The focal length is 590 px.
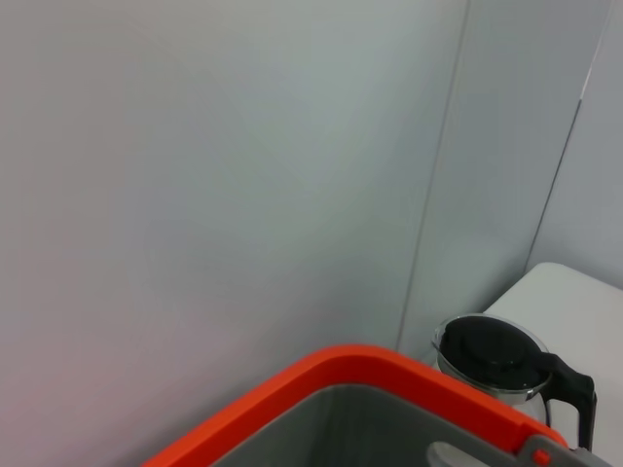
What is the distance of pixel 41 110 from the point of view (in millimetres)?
197

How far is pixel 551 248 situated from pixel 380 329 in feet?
1.388

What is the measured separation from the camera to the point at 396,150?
1.295 feet

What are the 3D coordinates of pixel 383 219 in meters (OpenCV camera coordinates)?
(0.055, -0.013, 0.419)

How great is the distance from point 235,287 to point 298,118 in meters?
0.094

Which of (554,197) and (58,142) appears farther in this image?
(554,197)

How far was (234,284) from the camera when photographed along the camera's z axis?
313mm

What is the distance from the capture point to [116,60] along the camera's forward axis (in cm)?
21.1

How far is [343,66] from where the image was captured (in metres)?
0.311

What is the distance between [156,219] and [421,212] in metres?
0.268

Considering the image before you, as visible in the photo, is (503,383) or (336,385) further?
(503,383)

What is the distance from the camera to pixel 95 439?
283 millimetres

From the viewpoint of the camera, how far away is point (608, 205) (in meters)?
0.742

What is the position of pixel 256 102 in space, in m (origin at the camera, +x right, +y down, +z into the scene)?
(-0.022, -0.062, 0.272)

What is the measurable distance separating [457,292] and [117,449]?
0.412 meters

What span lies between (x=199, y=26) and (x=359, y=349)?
202mm

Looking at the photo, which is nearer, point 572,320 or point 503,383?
point 503,383

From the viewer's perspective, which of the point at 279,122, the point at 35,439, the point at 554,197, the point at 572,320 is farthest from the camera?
the point at 554,197

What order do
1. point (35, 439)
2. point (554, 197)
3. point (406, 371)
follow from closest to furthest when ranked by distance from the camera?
point (35, 439), point (406, 371), point (554, 197)

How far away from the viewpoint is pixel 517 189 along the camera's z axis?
25.82 inches

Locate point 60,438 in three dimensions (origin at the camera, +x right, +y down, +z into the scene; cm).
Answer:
(-10.8, 8.9, 26.5)

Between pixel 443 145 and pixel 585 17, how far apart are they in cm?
28.2

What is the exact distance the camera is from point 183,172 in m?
0.255
